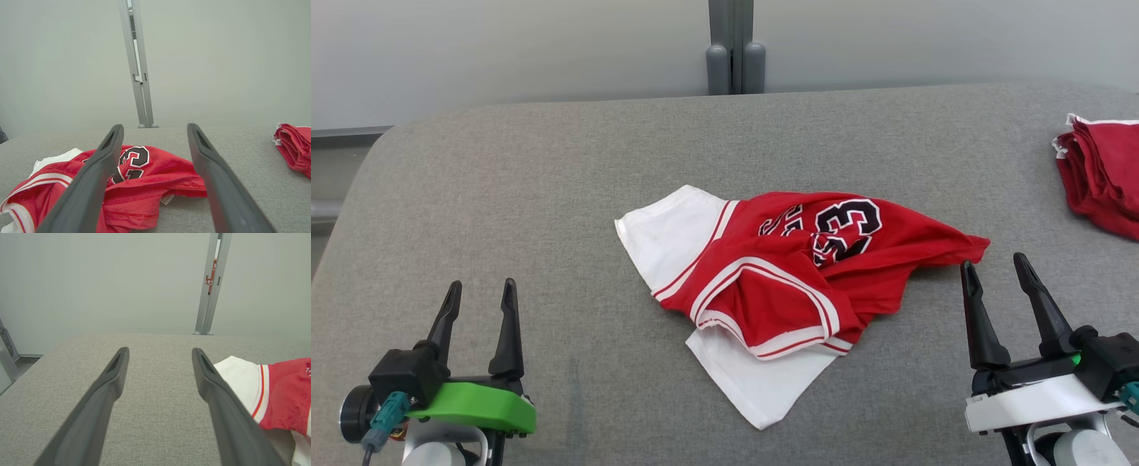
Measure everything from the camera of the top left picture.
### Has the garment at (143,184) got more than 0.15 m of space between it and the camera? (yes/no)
Yes.

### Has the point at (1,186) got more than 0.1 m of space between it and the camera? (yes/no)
Yes.

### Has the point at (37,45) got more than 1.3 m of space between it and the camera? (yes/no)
No.

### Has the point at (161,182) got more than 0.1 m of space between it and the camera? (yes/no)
Yes.

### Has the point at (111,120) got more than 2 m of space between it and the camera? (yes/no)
No.

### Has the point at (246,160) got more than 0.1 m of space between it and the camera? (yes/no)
Yes.

